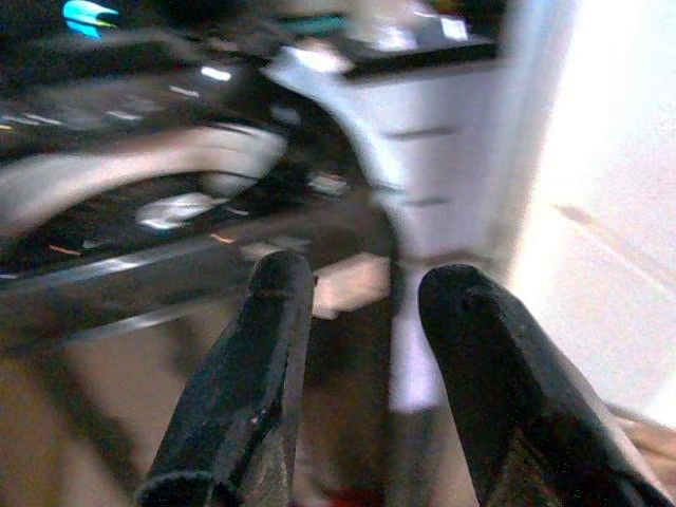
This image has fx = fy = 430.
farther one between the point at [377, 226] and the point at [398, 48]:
The point at [398, 48]
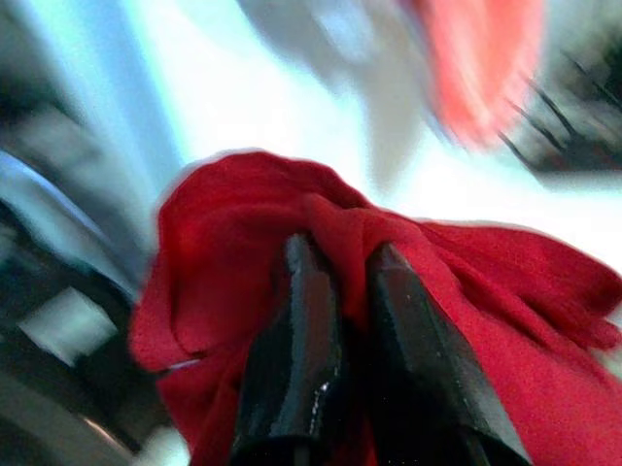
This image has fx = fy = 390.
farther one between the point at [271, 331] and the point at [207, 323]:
The point at [207, 323]
